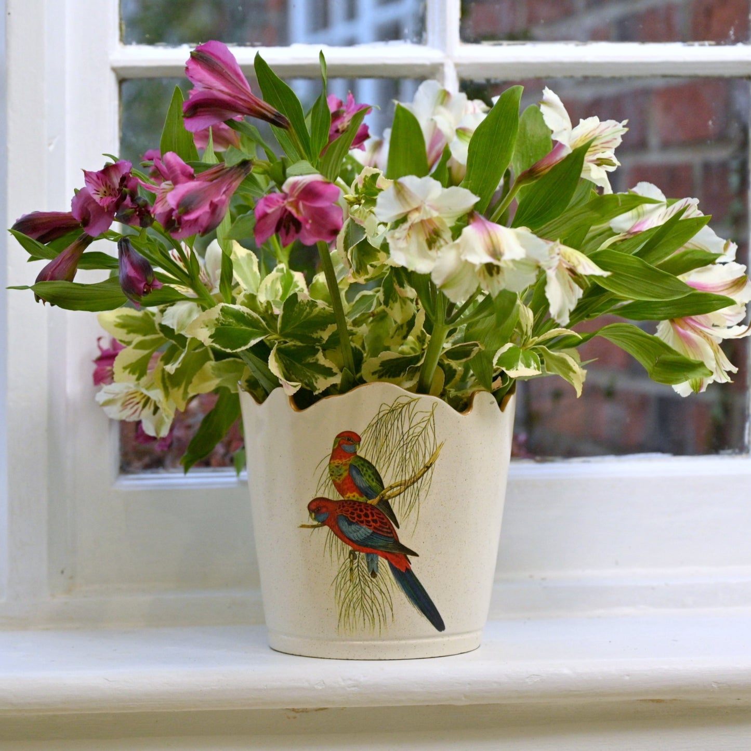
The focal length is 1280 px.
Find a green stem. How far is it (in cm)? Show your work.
Pixel: (337, 306)
Endpoints: (322, 242), (352, 374)
Size in the image = sqrt((352 - 322)^2 + (374 - 242)^2) = 135 px
Real size ≈ 7.9 cm
Depth = focal length * real size / size in the image = 1280 * 7.9 / 135 = 74.9 cm
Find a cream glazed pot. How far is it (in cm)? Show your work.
Pixel: (359, 515)
Endpoints: (371, 657), (382, 384)
Size in the image = sqrt((382 - 371)^2 + (657 - 384)^2) = 273 px
Real size ≈ 16.1 cm
Depth = focal length * real size / size in the image = 1280 * 16.1 / 273 = 75.5 cm
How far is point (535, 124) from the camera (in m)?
0.734
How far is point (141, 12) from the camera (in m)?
0.951
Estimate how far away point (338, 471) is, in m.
0.752
